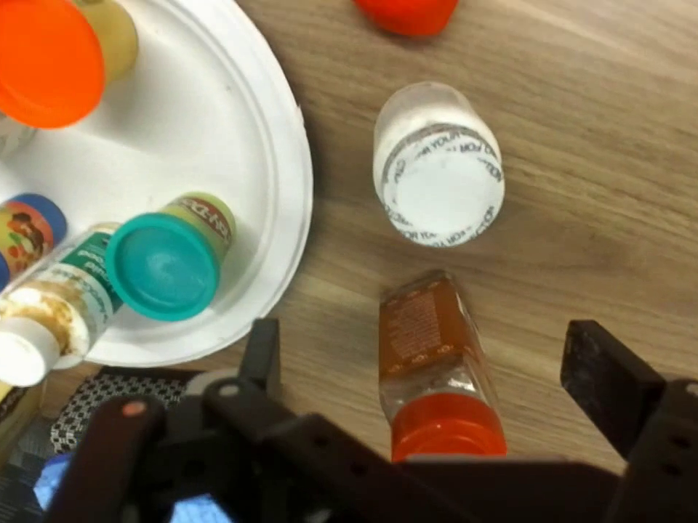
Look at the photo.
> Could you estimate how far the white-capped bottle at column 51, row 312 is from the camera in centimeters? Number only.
21.8
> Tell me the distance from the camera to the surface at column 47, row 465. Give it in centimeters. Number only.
26.7
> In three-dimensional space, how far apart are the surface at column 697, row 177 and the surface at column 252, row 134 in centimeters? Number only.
20.7
